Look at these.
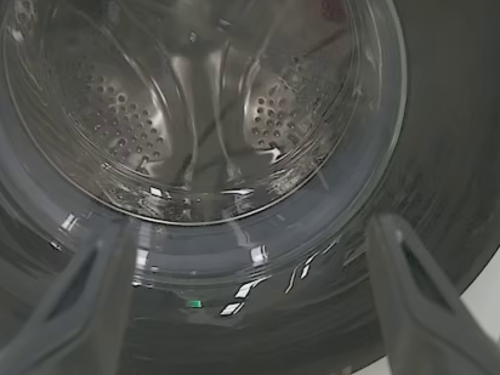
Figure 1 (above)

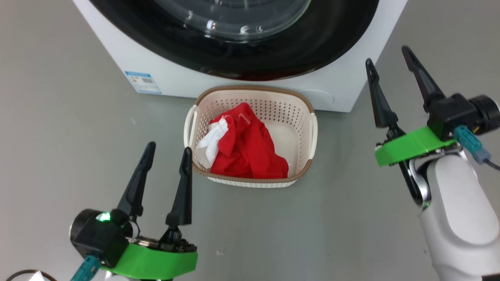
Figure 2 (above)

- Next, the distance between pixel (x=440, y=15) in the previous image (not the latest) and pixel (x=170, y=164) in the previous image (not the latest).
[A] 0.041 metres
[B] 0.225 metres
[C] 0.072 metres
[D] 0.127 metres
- B
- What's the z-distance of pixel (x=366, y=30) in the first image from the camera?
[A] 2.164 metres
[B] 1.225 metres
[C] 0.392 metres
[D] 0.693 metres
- C
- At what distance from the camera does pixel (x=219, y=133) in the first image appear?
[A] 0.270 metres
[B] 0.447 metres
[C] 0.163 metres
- B
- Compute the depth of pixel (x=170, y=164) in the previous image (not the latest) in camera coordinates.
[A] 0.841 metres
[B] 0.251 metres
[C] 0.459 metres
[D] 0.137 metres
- C
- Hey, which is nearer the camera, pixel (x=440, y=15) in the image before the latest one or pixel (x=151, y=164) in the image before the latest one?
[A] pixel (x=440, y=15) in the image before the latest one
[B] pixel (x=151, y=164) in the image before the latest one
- A
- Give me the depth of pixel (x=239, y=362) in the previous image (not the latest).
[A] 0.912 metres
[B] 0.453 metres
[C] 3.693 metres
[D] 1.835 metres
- B
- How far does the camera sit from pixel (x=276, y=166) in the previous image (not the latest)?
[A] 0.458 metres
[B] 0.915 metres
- A
